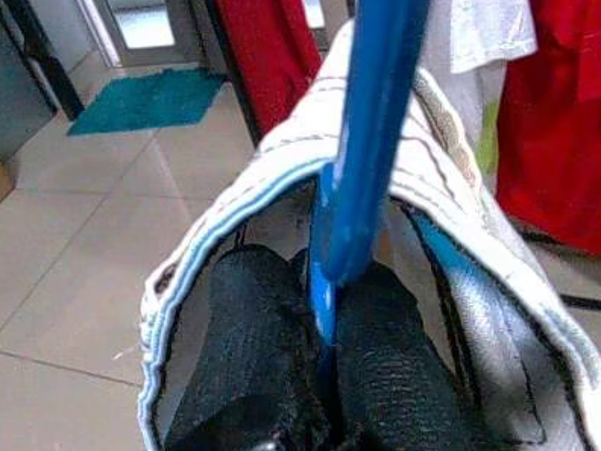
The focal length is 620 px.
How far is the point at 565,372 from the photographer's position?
8.7 centimetres

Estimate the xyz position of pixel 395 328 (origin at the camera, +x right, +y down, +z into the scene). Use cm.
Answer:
(1.0, 1.1, 7.0)

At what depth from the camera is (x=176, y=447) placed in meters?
0.064

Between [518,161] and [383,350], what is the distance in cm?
90.1

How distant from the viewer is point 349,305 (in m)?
0.073

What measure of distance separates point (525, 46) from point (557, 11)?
0.048 meters

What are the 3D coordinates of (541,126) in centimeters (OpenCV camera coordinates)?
(32.0, -13.3, 84.1)

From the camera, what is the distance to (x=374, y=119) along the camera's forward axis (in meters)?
0.062

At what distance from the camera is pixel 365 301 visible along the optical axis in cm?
7.3

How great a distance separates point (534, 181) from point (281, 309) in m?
0.910

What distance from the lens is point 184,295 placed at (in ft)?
0.330

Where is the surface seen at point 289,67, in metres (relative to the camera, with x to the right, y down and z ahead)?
(-0.017, -0.221, 0.851)

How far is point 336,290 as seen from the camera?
75 mm

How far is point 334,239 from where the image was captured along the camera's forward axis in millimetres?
73

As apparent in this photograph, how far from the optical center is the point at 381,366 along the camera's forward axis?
66 millimetres
